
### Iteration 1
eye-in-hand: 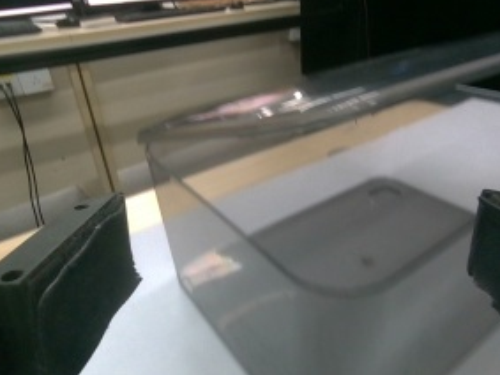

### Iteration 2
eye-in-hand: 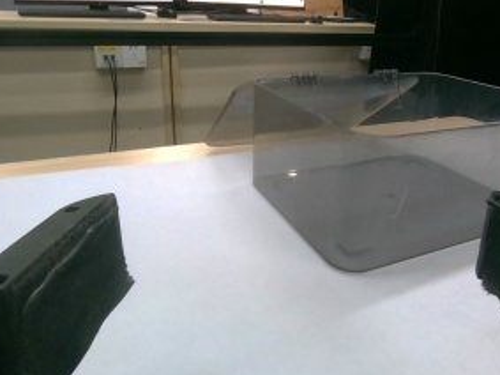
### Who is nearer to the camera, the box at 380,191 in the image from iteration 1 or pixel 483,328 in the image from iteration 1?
pixel 483,328 in the image from iteration 1

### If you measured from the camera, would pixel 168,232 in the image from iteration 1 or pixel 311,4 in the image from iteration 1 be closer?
pixel 168,232 in the image from iteration 1

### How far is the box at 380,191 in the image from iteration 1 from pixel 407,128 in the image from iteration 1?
6.1 cm

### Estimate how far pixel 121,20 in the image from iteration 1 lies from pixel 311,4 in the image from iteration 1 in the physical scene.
71.0 cm

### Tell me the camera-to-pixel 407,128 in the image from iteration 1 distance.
33.5 cm

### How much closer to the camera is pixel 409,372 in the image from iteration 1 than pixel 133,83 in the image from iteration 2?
124.7 cm

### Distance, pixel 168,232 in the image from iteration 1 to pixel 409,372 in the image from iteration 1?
14.7 cm

